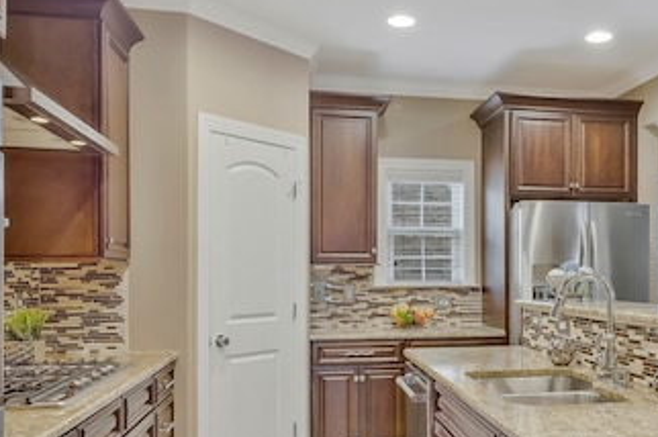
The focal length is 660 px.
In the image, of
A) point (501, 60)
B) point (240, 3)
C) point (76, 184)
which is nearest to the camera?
point (76, 184)

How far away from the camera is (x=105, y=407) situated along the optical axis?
7.91 feet

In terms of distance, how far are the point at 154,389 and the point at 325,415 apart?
1480 millimetres

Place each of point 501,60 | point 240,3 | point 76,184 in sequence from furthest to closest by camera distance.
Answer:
1. point 501,60
2. point 240,3
3. point 76,184

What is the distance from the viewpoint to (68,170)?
3.16 m

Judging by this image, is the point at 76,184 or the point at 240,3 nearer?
the point at 76,184

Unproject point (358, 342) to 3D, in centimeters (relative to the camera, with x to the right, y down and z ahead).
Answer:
(21, 82, 429)

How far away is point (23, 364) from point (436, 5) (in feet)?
8.93

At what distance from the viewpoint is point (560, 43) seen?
163 inches

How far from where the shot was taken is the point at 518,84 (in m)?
5.01

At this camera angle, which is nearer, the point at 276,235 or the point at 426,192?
the point at 276,235

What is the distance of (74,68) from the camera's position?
3.08 metres

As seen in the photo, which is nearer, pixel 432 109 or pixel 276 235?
pixel 276 235

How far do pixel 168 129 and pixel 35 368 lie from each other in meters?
1.35

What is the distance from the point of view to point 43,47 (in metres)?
3.07

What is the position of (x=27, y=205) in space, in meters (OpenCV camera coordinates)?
(-1.30, -0.04, 3.13)

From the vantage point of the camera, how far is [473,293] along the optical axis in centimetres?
507

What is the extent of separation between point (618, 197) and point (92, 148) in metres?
3.52

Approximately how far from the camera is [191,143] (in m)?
3.62

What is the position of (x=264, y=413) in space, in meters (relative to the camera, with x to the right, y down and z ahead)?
(-0.36, 1.15, 3.84)

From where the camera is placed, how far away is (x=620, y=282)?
4.31 metres

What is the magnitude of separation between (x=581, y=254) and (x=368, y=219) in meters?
1.49

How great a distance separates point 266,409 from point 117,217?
54.5 inches
